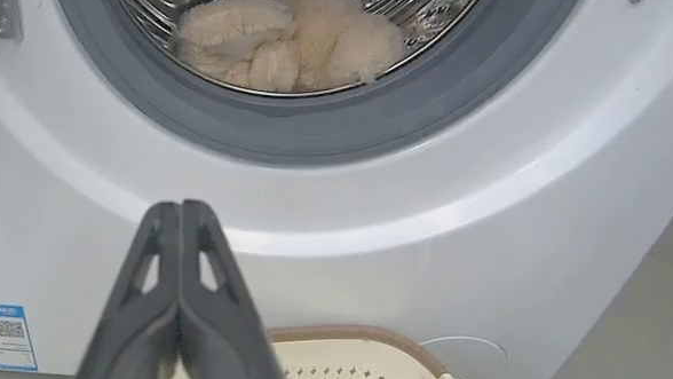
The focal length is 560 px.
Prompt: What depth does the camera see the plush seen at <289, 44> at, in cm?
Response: 52.7 centimetres

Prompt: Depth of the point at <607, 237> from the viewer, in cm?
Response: 51.9 centimetres

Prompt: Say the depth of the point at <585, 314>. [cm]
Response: 58.0 centimetres

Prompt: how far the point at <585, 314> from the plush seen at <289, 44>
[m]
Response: 0.373 metres

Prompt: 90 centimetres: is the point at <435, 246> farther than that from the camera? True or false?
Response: False

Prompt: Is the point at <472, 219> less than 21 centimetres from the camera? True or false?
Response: False

